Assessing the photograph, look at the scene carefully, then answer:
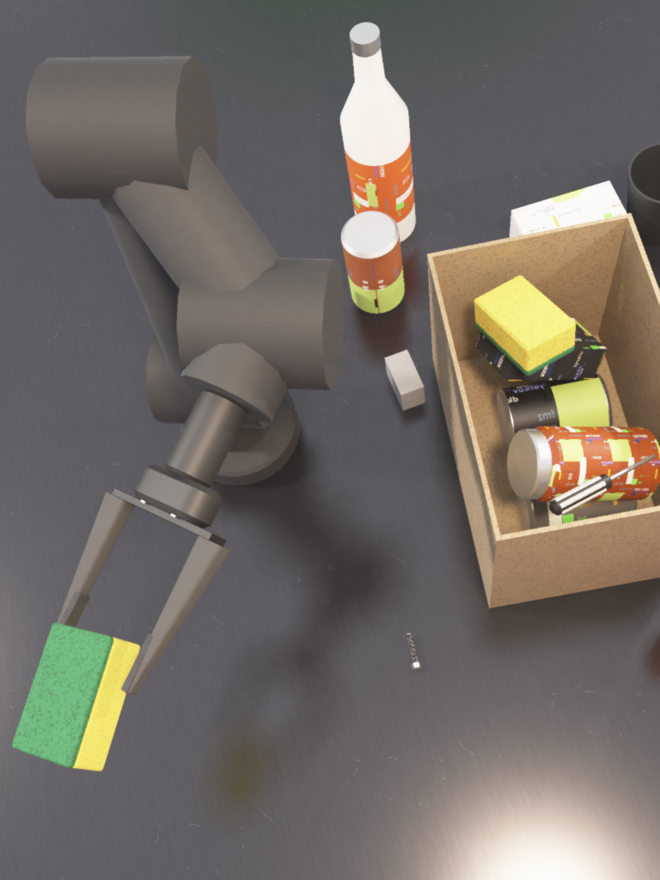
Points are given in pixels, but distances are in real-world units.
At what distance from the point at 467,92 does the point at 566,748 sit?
863mm

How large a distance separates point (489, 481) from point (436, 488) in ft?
0.20

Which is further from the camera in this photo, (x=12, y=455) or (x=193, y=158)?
(x=12, y=455)

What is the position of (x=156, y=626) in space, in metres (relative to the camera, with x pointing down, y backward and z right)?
(0.136, -0.680, -0.126)

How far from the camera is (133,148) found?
0.67 m

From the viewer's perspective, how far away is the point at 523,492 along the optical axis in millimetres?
874

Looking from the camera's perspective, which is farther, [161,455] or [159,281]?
[161,455]

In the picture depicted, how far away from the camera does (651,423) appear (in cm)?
95.2

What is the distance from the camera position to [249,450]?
3.461 ft

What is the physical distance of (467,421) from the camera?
2.748ft

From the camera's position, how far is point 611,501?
0.94 meters

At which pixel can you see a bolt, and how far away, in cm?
[413,653], 96.4 cm

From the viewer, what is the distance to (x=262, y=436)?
105.6 cm

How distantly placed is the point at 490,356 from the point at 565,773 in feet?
1.37

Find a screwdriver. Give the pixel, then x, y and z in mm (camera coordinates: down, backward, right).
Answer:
[589, 490], at (45, -839, 233)

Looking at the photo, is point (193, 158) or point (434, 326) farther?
point (434, 326)

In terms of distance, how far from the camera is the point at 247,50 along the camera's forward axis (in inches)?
53.94

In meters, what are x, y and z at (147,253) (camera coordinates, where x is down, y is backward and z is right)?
(-0.154, -0.769, -0.150)

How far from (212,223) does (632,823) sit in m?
0.67
